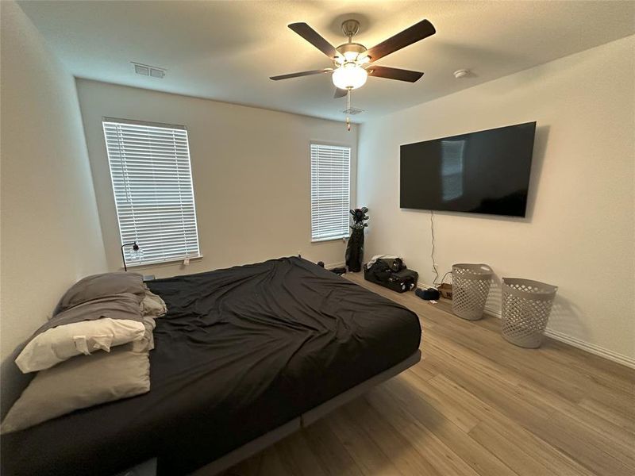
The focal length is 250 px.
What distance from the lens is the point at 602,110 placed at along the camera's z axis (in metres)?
2.11

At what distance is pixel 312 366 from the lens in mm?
1332

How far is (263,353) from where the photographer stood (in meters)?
1.34

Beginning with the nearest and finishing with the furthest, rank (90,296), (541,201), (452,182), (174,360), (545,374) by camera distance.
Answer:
(174,360)
(90,296)
(545,374)
(541,201)
(452,182)

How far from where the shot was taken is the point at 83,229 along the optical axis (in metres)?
2.23

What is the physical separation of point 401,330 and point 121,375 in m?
1.53

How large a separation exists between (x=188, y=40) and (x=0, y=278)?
1957 mm

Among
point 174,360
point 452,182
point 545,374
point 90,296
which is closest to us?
point 174,360

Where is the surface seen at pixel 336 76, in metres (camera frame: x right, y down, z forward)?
(0.13, -1.16, 1.78)

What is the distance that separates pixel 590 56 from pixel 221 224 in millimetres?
4169

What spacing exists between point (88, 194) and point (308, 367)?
9.11ft

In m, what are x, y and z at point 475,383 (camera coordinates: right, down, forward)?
(1.24, 1.15, 1.96)

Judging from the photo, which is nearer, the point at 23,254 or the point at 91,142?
the point at 23,254

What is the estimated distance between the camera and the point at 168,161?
307 cm

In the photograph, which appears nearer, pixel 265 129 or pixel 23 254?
pixel 23 254

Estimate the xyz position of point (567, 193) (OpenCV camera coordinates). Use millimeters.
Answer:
(2361, -424, 2346)

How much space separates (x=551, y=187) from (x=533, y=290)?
1047 mm

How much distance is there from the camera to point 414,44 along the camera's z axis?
2031 mm

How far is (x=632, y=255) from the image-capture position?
2.05 metres

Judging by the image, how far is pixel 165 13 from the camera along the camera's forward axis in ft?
5.41

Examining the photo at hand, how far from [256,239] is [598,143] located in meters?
3.86

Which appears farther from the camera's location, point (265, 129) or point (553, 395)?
point (265, 129)

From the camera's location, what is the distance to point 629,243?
2.05 m
